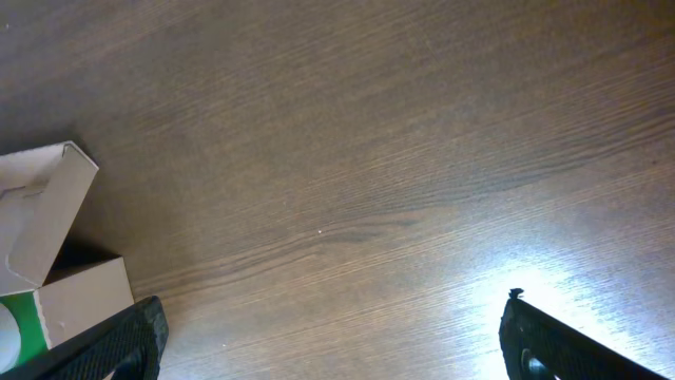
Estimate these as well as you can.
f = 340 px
Where in the image can you see the container? Don't guess: give "absent" if it isn't shown.
Answer:
<47, 221>
